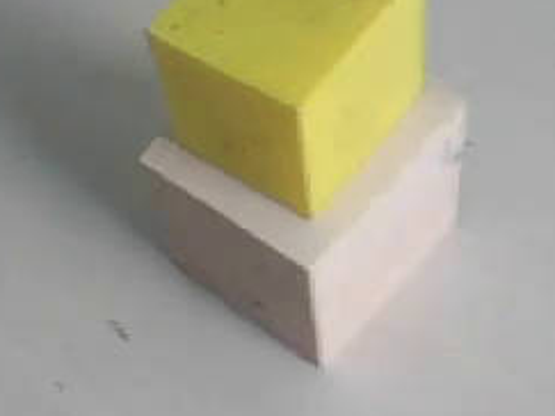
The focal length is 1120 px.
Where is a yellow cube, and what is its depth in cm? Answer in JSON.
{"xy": [291, 44], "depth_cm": 32.5}
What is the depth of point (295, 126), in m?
0.33
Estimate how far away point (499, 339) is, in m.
0.42
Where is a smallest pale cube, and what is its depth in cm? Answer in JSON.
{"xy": [311, 280], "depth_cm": 36.9}
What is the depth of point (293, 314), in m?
0.40
